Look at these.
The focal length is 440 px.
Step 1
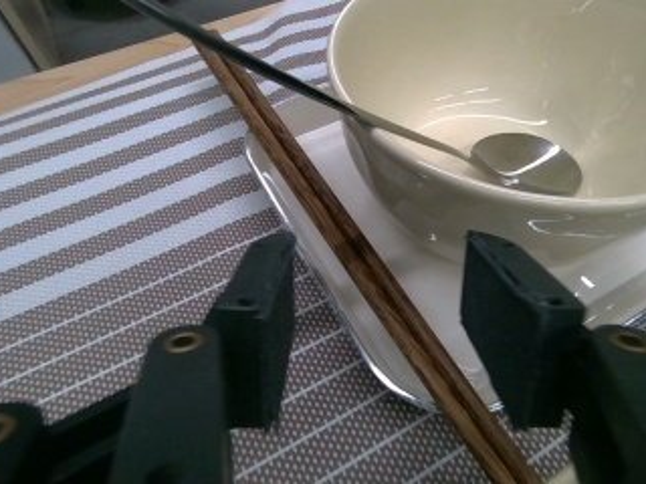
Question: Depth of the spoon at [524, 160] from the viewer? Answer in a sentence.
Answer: From the lens, the spoon at [524, 160] is about 17.5 centimeters away.

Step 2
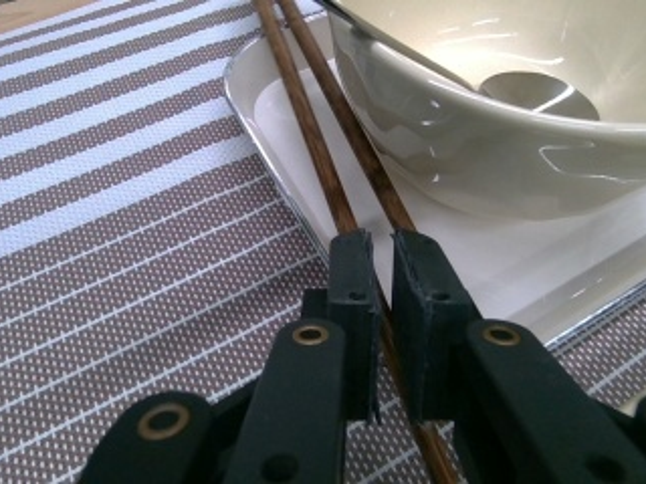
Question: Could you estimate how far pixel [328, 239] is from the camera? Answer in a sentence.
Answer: From the viewpoint of this photo, pixel [328, 239] is 14.2 centimeters away.

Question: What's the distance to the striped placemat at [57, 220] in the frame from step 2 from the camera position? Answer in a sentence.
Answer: The distance between the lens and the striped placemat at [57, 220] in the frame from step 2 is 15.3 centimeters.

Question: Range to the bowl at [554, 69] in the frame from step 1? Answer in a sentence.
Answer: The bowl at [554, 69] in the frame from step 1 is at a depth of 17.0 centimeters.

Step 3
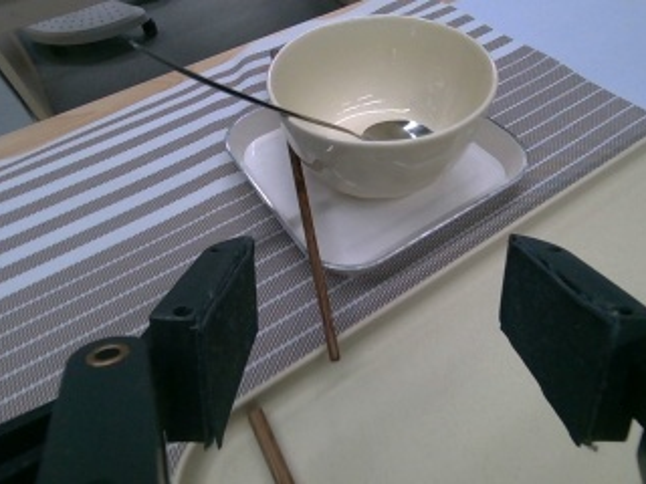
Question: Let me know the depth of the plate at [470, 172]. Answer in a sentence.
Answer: Judging by eye, the plate at [470, 172] is 27.0 centimeters from the camera.

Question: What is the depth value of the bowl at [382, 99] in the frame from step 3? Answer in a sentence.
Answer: Judging by eye, the bowl at [382, 99] in the frame from step 3 is 28.7 centimeters from the camera.

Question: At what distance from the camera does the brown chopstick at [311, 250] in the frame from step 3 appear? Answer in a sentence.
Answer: The camera is separated from the brown chopstick at [311, 250] in the frame from step 3 by 22.2 centimeters.

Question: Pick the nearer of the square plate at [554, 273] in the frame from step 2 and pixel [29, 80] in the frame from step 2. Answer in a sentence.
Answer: For the square plate at [554, 273] in the frame from step 2 versus pixel [29, 80] in the frame from step 2, closer to the camera is the square plate at [554, 273] in the frame from step 2.

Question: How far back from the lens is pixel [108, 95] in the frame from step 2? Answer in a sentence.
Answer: The image puts pixel [108, 95] in the frame from step 2 at a depth of 18.5 centimeters.

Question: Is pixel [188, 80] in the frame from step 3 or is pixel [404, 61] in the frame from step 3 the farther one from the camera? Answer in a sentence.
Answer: Of pixel [188, 80] in the frame from step 3 and pixel [404, 61] in the frame from step 3, the camera is farther from pixel [188, 80] in the frame from step 3.

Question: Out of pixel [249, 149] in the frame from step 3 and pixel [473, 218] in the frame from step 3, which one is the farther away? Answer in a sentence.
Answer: Of the two, pixel [249, 149] in the frame from step 3 and pixel [473, 218] in the frame from step 3, the farther is pixel [249, 149] in the frame from step 3.

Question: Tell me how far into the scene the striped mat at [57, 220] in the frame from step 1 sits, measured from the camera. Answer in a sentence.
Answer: The z-distance from the camera to the striped mat at [57, 220] in the frame from step 1 is 18.8 centimeters.

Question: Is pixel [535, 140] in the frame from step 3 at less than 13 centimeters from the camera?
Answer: No

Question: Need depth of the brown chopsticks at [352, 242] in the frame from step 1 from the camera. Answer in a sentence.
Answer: The distance from the camera to the brown chopsticks at [352, 242] in the frame from step 1 comes out to 14.4 centimeters.

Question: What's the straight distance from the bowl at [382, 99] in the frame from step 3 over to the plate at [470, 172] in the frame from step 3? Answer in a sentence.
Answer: Between the bowl at [382, 99] in the frame from step 3 and the plate at [470, 172] in the frame from step 3, the distance is 7.5 centimeters.

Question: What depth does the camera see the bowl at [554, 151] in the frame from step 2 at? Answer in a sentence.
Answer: The range from the camera to the bowl at [554, 151] in the frame from step 2 is 8.7 centimeters.

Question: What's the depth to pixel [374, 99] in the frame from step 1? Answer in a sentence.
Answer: The range from the camera to pixel [374, 99] in the frame from step 1 is 15.5 centimeters.

